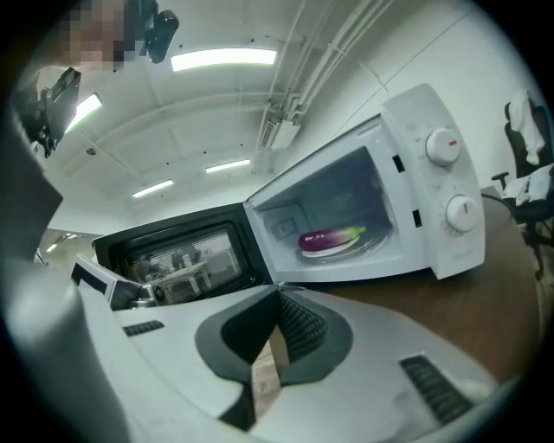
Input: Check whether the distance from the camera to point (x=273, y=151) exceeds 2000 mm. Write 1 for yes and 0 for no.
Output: 1
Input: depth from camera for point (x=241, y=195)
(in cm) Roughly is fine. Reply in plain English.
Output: Looking through the camera, point (x=241, y=195) is about 450 cm away.
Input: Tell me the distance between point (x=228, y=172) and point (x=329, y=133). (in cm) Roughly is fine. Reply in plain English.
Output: As the crow flies, point (x=228, y=172) to point (x=329, y=133) is 345 cm.
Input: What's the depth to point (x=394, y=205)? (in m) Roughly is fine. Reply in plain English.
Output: From where the picture was taken, point (x=394, y=205) is about 0.15 m away.
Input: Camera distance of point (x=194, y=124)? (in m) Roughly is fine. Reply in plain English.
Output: The estimated depth of point (x=194, y=124) from the camera is 2.10 m.
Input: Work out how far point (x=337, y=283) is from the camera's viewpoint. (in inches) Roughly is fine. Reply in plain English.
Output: Relative to the camera, point (x=337, y=283) sits at a depth of 10 in.
